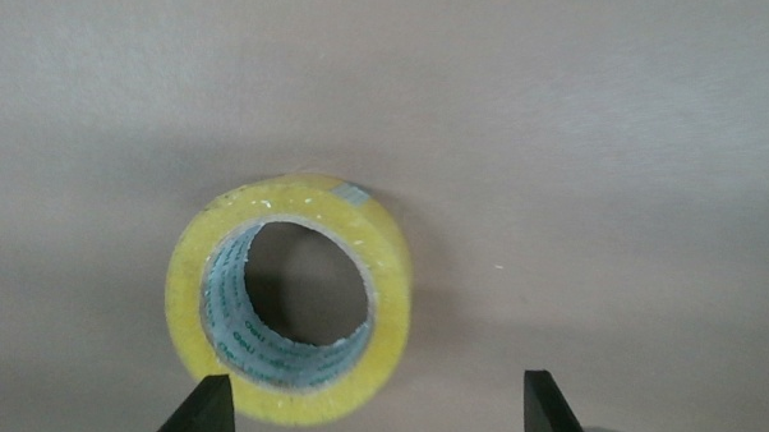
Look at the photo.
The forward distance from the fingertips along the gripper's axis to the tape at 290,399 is 2.2 inches.
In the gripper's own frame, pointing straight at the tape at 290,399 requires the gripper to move down.
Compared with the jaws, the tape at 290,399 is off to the left.
